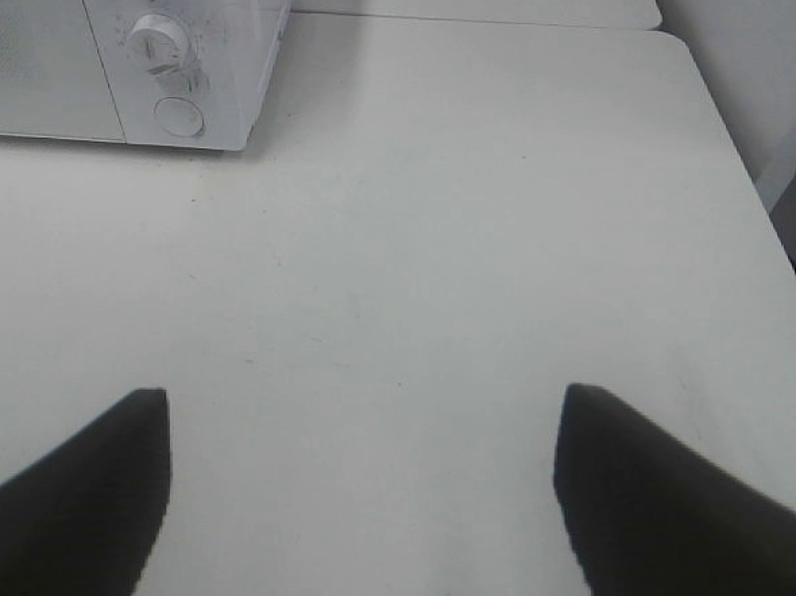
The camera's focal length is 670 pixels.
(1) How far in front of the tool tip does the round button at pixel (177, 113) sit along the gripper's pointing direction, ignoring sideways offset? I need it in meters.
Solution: 0.411
